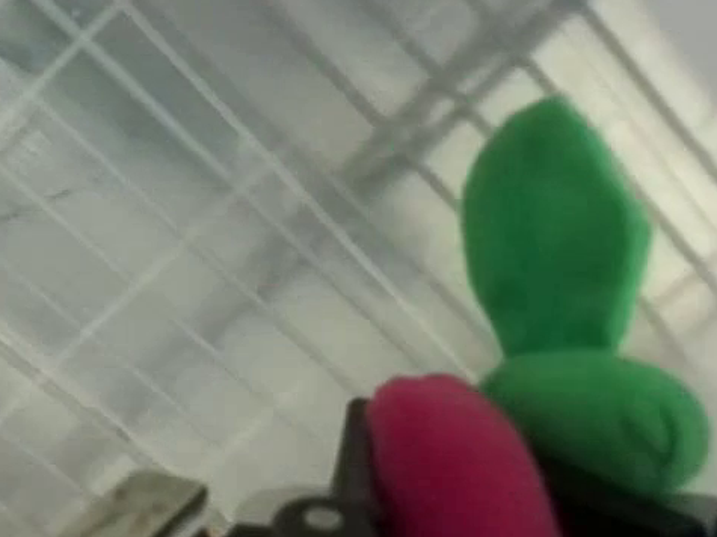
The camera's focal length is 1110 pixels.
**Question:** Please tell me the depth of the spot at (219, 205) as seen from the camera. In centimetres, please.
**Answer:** 31.4cm

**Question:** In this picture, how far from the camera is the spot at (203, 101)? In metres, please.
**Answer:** 0.303m

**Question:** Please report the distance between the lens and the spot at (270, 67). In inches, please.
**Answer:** 12.0in

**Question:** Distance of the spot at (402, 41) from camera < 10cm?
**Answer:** Nope

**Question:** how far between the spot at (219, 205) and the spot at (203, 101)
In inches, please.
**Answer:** 1.2in

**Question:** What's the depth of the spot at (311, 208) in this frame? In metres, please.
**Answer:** 0.322m

